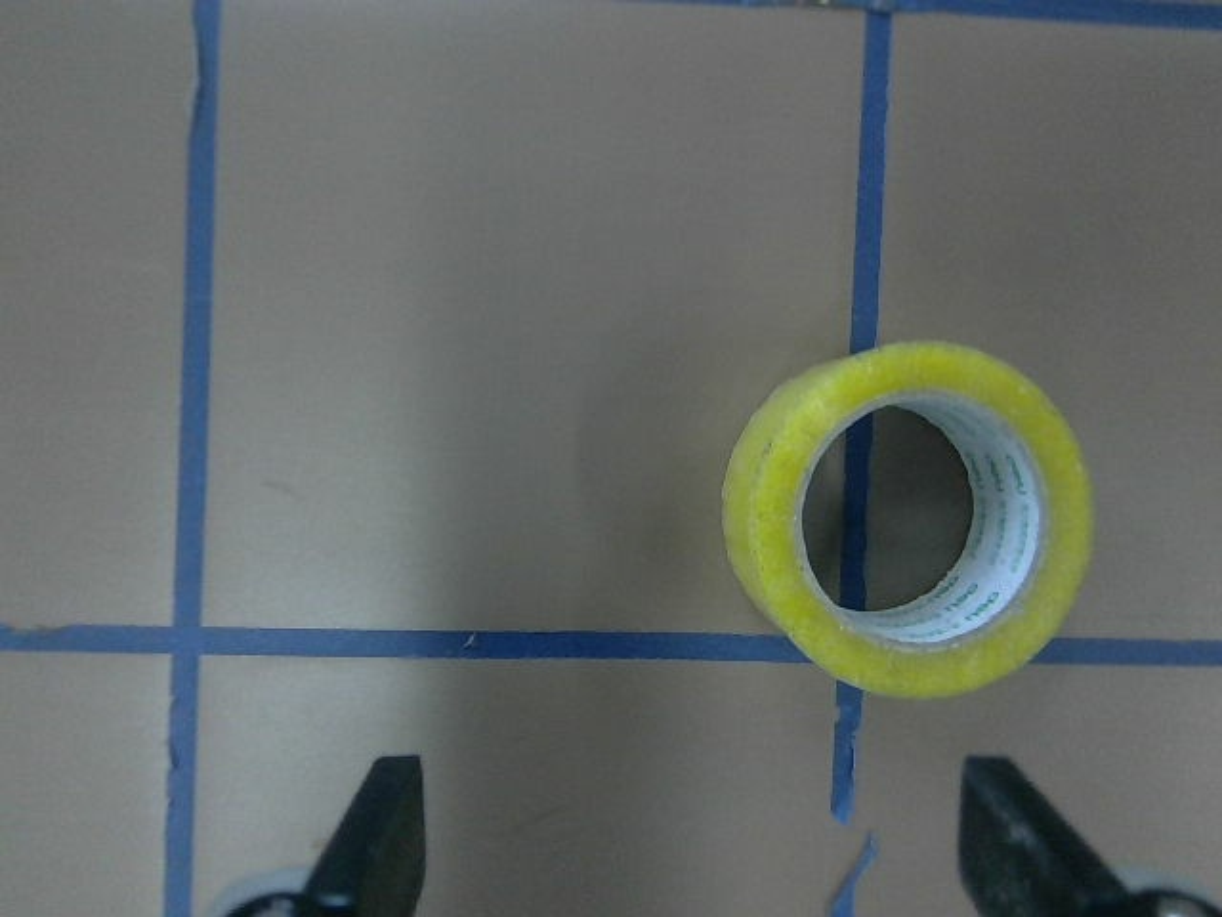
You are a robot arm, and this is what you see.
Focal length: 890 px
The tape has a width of 0.116 m.
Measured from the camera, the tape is 0.264 m away.
